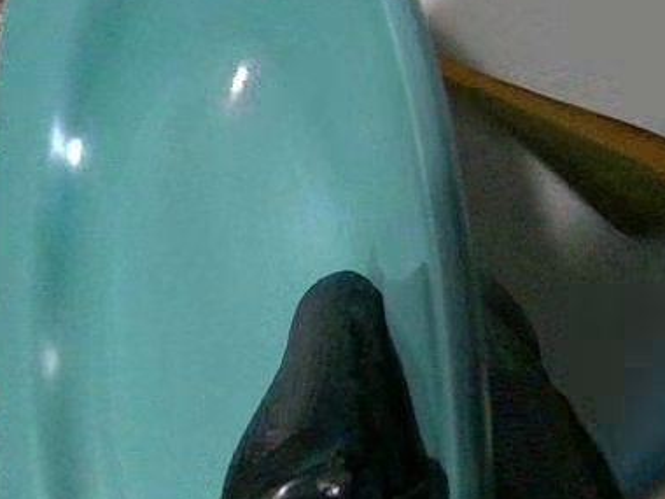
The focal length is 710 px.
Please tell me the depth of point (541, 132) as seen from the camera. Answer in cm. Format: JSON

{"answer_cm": 14.2}

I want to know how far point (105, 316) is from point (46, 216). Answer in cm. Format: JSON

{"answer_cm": 3.5}

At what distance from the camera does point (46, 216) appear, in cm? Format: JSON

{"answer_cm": 20.4}

